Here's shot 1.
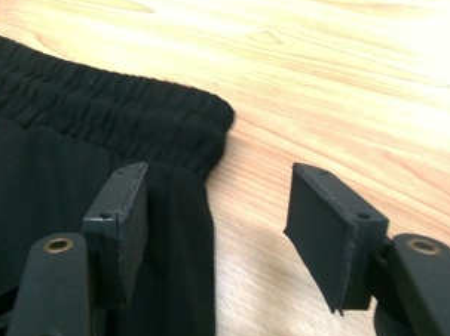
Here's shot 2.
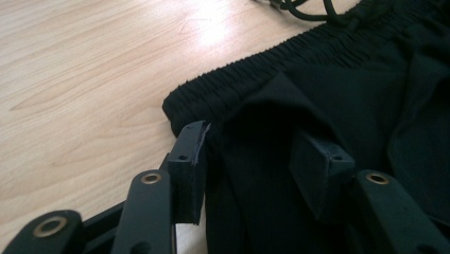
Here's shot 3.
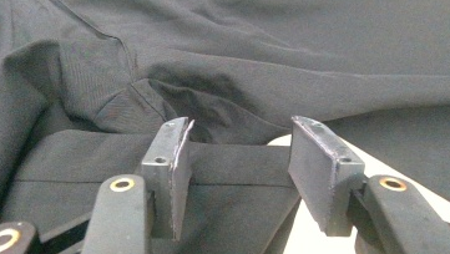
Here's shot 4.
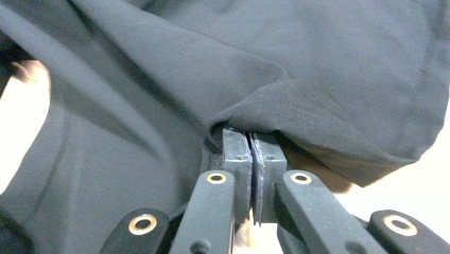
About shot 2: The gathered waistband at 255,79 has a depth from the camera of 13.6 cm.
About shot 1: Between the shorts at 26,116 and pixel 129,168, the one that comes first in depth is pixel 129,168.
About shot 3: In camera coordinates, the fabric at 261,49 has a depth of 19.6 cm.
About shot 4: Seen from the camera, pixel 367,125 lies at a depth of 13.2 cm.
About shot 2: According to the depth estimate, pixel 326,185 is 7.2 cm from the camera.
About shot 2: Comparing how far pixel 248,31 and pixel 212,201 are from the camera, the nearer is pixel 212,201.
